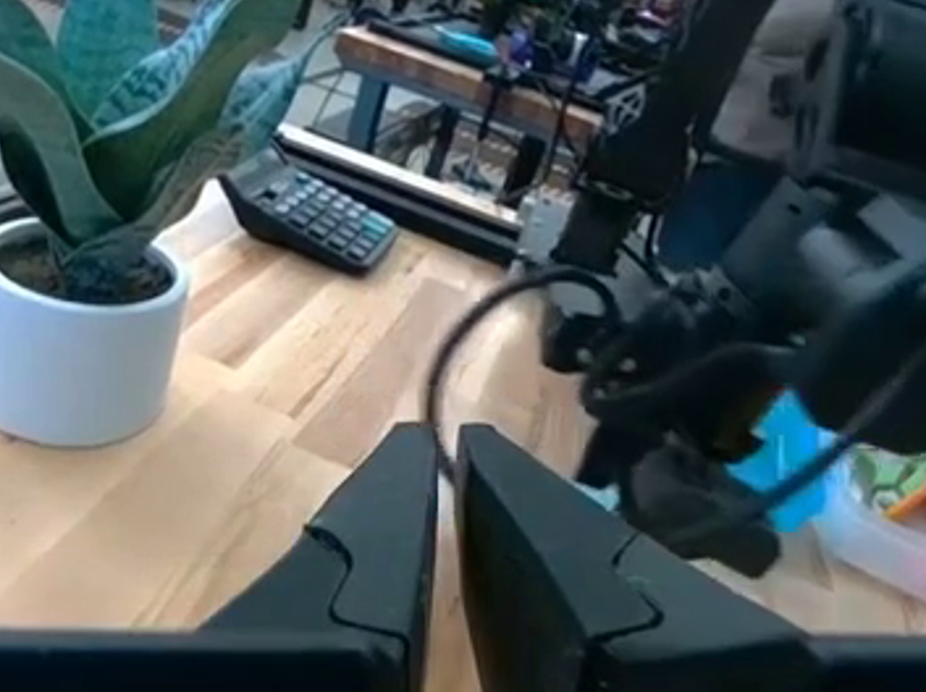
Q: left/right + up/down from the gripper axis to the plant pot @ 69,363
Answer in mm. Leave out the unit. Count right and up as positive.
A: [-148, -90]
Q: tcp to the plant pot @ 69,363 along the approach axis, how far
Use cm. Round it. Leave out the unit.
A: 25
